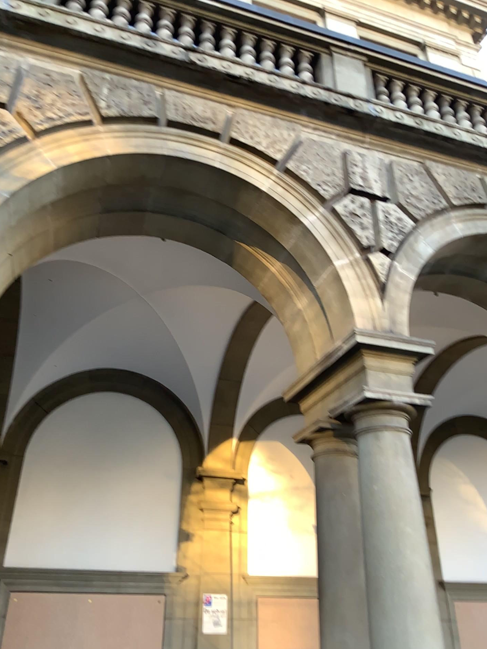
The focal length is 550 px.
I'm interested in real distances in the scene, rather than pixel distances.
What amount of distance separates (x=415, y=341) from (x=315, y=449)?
3.81 feet

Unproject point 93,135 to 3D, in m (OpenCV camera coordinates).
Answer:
(-1.06, -1.33, 3.85)

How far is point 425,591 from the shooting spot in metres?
3.12

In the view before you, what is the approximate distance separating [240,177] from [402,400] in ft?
6.71

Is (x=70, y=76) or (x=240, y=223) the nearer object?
(x=70, y=76)

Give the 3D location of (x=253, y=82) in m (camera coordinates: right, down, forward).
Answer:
(0.08, -1.99, 4.46)

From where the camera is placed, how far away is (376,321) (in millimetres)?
3991

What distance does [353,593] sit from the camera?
138 inches

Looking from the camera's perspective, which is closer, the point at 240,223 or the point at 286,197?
the point at 286,197

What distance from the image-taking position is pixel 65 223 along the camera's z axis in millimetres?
4364

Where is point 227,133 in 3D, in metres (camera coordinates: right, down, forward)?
(-0.13, -1.50, 4.28)

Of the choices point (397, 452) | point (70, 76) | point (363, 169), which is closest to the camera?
point (397, 452)

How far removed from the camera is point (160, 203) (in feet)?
15.0

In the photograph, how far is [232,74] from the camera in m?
4.43

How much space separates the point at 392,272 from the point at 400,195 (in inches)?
31.1

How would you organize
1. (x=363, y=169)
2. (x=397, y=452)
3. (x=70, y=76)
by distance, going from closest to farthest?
(x=397, y=452) < (x=70, y=76) < (x=363, y=169)

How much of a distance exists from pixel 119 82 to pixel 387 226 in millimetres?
2361

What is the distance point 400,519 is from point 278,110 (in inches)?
130

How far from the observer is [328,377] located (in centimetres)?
422

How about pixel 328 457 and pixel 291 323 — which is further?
pixel 291 323

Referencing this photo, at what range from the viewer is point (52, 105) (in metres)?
3.82

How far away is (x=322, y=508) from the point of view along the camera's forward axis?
4052 millimetres

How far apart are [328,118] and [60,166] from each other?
230 centimetres
